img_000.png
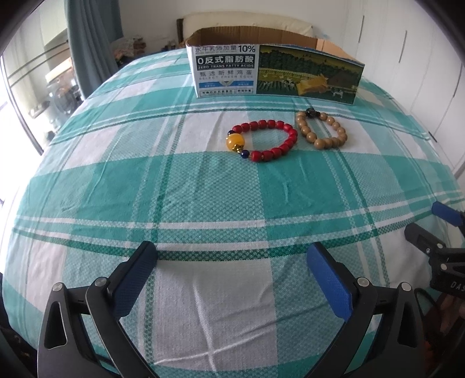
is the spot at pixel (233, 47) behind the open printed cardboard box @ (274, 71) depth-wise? no
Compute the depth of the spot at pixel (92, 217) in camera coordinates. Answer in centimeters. 12.3 cm
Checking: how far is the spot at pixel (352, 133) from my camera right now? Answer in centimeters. 19.1 cm
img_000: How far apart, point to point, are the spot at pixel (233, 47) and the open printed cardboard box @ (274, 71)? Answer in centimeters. 6.7 cm
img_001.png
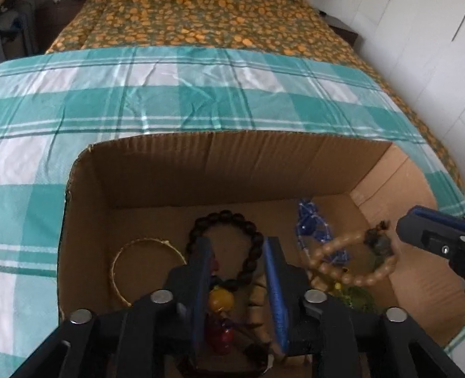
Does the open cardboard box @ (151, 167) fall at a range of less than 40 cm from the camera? yes
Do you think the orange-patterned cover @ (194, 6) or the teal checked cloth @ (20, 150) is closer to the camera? the teal checked cloth
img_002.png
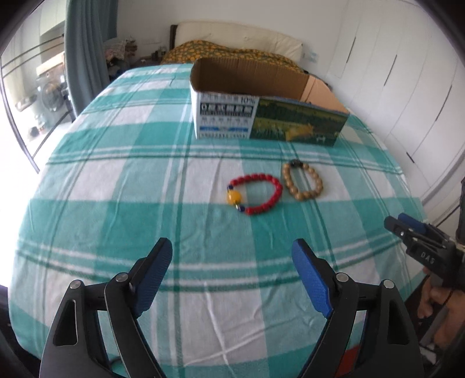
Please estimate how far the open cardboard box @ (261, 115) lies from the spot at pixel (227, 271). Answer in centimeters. 21.7 cm
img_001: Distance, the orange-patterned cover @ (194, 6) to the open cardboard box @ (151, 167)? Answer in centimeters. 164.6 cm
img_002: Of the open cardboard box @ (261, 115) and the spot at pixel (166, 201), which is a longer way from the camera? the open cardboard box @ (261, 115)
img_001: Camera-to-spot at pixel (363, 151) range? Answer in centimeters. 24.4 cm
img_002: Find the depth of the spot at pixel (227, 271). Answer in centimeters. 16.2 cm
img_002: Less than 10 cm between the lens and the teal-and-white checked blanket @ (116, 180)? no
